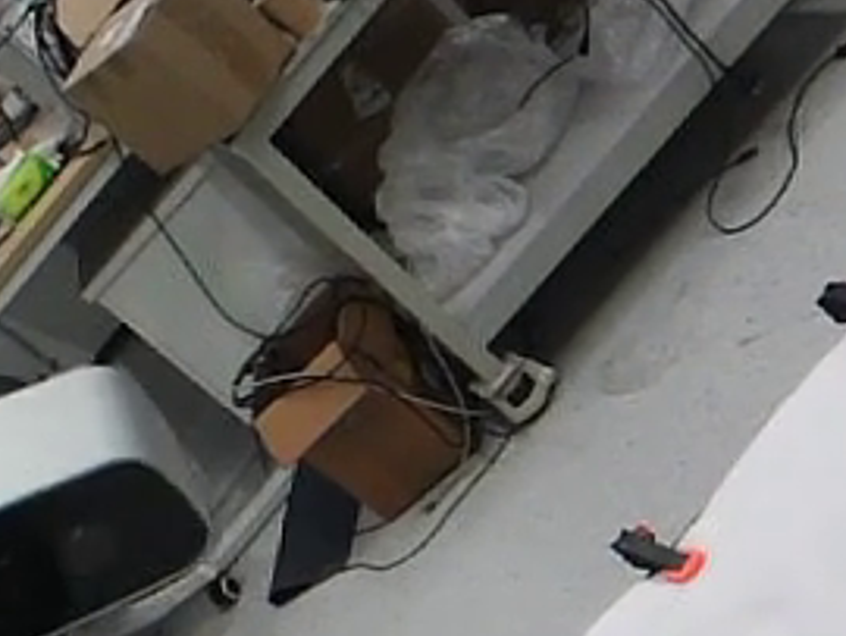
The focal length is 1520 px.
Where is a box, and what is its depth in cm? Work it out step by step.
Pixel: (177, 73)
Edge pixels: (120, 13), (240, 124)
Span in pixels = sqrt((240 - 120)**2 + (124 - 13)**2) = 163 px
Actual span ~ 21.2 cm
Depth = focal length * actual span / span in pixels = 1520 * 21.2 / 163 = 197.7 cm
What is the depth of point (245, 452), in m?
3.057
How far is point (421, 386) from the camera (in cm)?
239.8
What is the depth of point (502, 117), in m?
2.380
